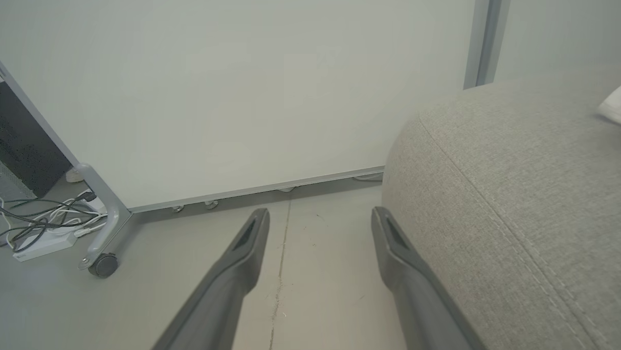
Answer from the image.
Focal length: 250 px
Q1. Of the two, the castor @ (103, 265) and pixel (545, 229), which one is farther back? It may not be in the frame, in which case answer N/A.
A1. The castor @ (103, 265)

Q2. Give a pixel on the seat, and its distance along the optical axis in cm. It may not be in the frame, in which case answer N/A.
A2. (527, 183), 15.5 centimeters

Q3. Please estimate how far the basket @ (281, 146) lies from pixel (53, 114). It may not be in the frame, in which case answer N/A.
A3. N/A

